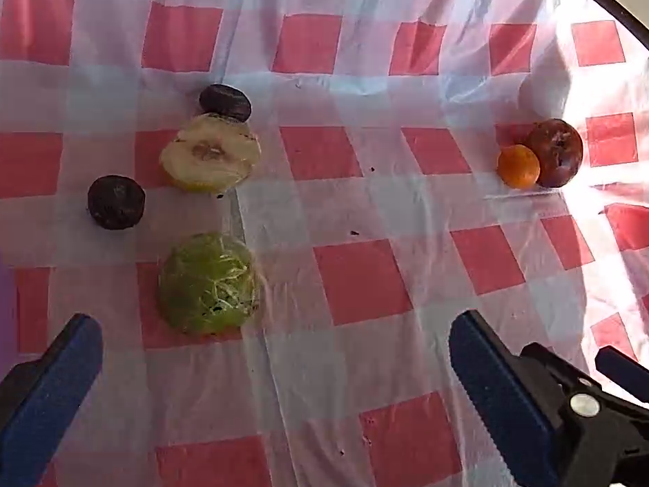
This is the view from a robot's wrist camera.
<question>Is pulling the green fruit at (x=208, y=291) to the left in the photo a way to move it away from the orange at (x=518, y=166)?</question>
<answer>yes</answer>
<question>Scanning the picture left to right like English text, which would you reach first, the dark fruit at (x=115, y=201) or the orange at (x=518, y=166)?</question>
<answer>the dark fruit</answer>
